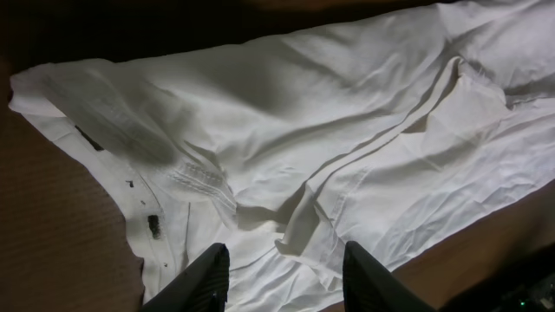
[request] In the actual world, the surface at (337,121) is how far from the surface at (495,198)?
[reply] 24.6 cm
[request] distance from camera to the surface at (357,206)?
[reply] 19.4 cm
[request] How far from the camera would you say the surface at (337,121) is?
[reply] 13.9 cm
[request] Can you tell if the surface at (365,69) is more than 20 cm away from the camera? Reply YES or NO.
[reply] NO
